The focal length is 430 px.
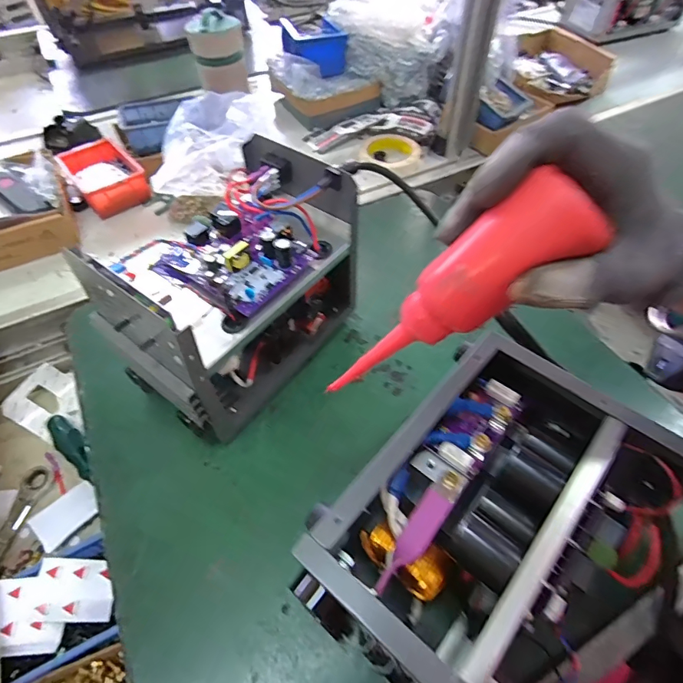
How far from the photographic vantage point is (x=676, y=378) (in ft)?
0.941

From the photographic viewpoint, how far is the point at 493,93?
780 mm

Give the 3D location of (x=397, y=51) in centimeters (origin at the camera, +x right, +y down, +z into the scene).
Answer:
(10.6, -55.1, 82.3)

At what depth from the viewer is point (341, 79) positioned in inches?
34.00

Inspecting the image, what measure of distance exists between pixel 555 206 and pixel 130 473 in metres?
0.446

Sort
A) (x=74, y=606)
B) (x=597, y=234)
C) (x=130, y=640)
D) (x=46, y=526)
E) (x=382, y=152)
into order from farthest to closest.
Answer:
(x=382, y=152) > (x=46, y=526) > (x=74, y=606) > (x=130, y=640) > (x=597, y=234)

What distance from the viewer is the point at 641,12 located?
1161mm

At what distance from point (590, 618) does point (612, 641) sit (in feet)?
0.073

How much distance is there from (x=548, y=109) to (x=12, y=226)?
950 mm

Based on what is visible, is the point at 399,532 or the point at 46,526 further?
the point at 46,526

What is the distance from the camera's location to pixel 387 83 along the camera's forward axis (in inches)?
33.55

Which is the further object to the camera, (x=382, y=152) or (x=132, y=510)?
(x=382, y=152)

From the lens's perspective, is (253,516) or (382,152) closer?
(253,516)

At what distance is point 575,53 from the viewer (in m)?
0.968

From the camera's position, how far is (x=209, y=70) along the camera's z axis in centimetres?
81.6

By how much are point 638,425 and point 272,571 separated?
12.71 inches

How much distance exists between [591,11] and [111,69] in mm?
1230

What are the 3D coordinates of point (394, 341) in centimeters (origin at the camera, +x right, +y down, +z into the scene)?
(3.0, 0.0, 24.7)

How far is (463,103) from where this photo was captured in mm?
727

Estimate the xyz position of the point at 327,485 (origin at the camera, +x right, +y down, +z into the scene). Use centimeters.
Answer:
(-1.4, 14.7, 44.2)

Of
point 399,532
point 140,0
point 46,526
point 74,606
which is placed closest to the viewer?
point 399,532

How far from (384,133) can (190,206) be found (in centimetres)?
38.4

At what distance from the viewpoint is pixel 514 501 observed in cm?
30.4
